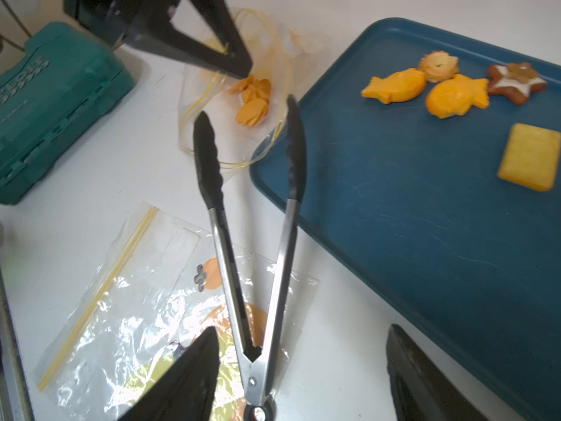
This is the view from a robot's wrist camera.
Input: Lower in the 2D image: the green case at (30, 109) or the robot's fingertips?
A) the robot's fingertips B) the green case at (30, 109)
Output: A) the robot's fingertips
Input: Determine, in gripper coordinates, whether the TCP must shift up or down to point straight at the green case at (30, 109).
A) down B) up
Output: B) up
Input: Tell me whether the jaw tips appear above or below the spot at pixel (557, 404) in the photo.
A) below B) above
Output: B) above
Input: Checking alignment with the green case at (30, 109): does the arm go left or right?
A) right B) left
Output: B) left
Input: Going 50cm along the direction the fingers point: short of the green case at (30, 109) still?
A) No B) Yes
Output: A) No
